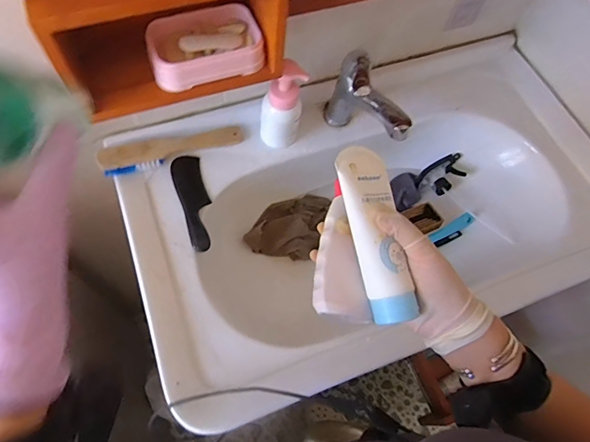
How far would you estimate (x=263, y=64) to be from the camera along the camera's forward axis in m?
0.52

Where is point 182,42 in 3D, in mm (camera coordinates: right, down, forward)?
(-136, -216, 501)

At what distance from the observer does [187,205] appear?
2.182ft

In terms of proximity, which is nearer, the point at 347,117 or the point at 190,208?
the point at 190,208

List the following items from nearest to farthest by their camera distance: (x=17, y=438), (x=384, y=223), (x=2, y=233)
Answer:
(x=2, y=233) < (x=17, y=438) < (x=384, y=223)

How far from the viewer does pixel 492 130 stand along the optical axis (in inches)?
31.98

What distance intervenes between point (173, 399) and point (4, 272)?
373 millimetres

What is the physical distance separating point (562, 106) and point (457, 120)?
0.632 ft

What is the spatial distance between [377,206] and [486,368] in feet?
0.54

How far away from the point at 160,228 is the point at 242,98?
0.26 m

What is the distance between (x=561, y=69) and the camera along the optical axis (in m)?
0.80

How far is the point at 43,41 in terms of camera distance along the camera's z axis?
1.238ft

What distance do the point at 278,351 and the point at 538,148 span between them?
607 millimetres

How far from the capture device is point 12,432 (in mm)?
237

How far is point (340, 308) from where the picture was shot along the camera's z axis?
35.7 cm

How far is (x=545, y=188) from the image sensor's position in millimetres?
779

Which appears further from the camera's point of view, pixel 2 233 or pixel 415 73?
pixel 415 73

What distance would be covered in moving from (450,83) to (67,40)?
26.96 inches

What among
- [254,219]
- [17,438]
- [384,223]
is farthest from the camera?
[254,219]

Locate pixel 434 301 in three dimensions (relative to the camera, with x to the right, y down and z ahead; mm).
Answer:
(113, 66, 348)

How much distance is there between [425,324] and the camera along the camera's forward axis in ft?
1.17

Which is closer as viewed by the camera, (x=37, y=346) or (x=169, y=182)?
(x=37, y=346)

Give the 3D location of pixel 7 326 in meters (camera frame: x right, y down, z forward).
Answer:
(-0.159, 0.058, 0.226)
